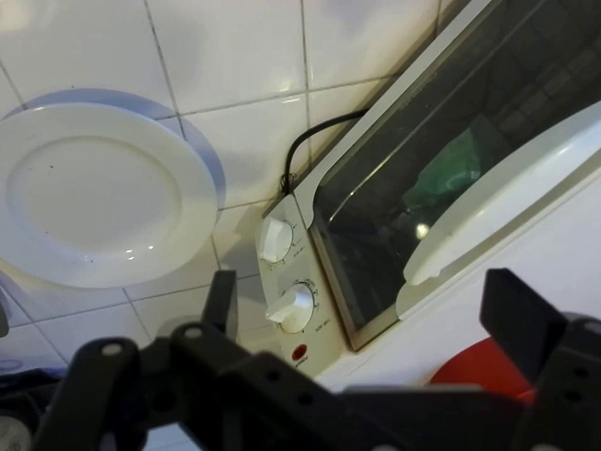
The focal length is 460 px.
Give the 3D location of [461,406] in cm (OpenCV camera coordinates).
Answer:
(3.2, 3.6, 9.3)

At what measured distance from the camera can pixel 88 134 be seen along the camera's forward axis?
0.356 meters

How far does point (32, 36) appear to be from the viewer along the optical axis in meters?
0.312

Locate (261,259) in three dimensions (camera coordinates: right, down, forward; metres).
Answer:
(-0.036, 0.031, 0.427)

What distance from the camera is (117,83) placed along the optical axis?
1.146 feet

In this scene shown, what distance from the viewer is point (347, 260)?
38.1 centimetres

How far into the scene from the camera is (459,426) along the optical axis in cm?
8.8

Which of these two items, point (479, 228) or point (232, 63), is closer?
point (479, 228)

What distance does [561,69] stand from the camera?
351 millimetres

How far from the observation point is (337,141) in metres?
0.438

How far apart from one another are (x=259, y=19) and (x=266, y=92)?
0.060m

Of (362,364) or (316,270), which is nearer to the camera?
(362,364)

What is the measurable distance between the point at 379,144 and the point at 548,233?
15.2 cm

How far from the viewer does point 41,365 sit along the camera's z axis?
0.567 metres

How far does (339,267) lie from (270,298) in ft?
0.227

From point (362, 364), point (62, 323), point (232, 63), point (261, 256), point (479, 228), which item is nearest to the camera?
point (479, 228)

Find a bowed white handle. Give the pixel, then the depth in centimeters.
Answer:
[523,178], 23.5 centimeters
